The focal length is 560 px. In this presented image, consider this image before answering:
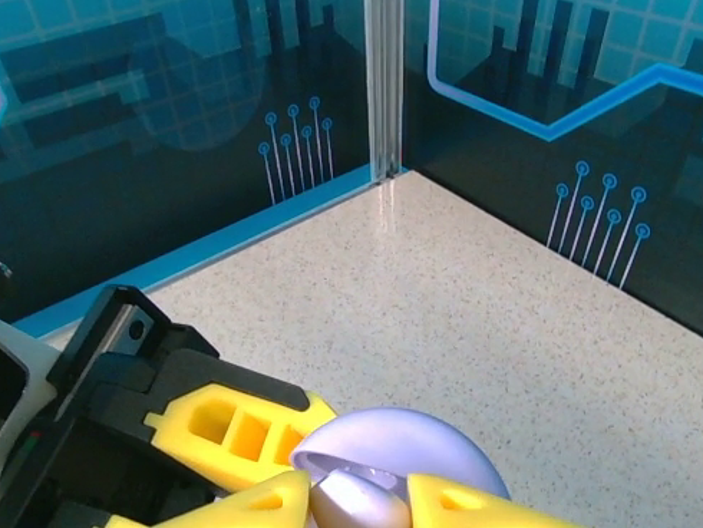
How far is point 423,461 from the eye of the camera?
10.7cm

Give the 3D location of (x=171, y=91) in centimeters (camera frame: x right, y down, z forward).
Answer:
(-21.9, -21.0, 69.4)

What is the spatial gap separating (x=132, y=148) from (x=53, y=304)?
0.23m

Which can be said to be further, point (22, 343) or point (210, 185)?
point (210, 185)

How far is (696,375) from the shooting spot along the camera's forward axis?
0.58 m

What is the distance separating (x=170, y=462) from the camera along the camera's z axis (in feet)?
0.47

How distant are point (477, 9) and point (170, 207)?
0.47 m

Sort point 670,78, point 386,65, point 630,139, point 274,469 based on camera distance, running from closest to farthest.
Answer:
point 274,469 → point 670,78 → point 630,139 → point 386,65

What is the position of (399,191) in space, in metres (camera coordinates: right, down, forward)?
(0.074, -0.111, 0.874)

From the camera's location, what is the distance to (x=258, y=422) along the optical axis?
0.448 feet

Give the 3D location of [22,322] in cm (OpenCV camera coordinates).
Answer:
(-41.9, 7.4, 70.9)

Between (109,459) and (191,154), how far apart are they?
65.1 centimetres

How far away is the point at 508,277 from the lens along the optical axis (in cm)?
71.3

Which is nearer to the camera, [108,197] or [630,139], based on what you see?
[630,139]

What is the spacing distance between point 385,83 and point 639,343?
0.52 meters

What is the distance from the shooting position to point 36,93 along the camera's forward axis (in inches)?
23.82

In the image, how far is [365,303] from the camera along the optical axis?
68.8 cm

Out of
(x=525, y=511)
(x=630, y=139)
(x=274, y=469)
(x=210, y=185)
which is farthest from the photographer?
(x=210, y=185)

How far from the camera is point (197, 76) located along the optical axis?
705mm

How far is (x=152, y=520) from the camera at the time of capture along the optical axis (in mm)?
160

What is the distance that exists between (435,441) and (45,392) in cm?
10.8

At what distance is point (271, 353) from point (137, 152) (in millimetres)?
306

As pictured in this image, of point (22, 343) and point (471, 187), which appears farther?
point (471, 187)
